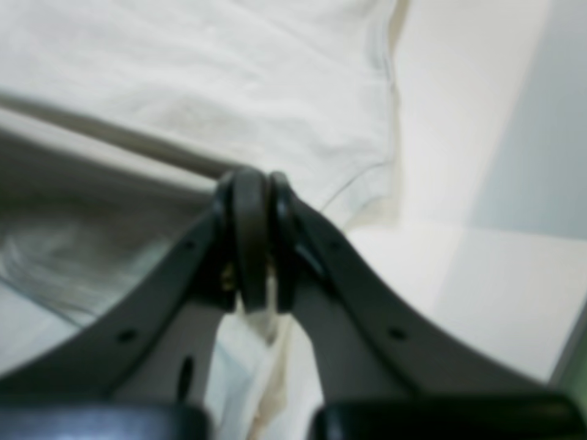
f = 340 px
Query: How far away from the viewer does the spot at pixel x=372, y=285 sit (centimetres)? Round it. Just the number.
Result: 7
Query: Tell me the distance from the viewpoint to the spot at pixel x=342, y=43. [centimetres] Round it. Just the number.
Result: 24
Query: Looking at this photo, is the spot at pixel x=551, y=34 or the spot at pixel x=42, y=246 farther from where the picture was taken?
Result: spot at pixel x=551, y=34
